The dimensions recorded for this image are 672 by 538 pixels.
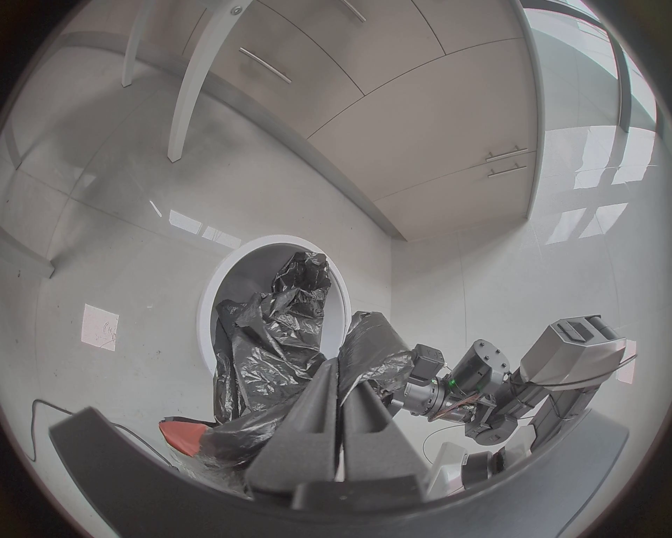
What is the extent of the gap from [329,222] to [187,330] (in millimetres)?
576

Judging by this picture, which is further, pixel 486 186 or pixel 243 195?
pixel 486 186

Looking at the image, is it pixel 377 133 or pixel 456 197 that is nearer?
pixel 377 133

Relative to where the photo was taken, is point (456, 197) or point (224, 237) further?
point (456, 197)

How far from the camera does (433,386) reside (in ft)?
0.618

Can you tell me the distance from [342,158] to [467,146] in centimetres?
40.7

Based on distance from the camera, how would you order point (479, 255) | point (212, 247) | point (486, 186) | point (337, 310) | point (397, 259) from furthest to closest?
point (397, 259) > point (479, 255) > point (486, 186) > point (212, 247) > point (337, 310)

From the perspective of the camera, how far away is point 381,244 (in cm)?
101.3

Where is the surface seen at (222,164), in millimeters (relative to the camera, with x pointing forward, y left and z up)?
(394, 305, 278)

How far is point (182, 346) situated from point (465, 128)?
88.3 centimetres

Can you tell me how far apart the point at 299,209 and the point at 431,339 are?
32.53 inches

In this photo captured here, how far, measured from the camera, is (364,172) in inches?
23.60

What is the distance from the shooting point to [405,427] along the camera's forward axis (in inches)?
26.34

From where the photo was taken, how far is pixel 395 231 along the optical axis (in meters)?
1.050

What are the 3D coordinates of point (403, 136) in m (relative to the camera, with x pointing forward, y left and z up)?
(0.438, -0.198, 0.388)

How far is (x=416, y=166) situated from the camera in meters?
0.533

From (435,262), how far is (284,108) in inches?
36.67

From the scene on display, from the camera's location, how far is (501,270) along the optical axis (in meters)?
0.649

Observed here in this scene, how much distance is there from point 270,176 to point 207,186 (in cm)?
20.4

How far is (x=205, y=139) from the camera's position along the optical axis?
35.5 cm

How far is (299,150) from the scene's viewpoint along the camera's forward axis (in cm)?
58.8

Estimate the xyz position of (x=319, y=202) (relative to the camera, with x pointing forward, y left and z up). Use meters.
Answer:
(0.665, 0.063, 0.251)

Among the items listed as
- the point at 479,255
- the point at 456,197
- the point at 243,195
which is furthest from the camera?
the point at 479,255
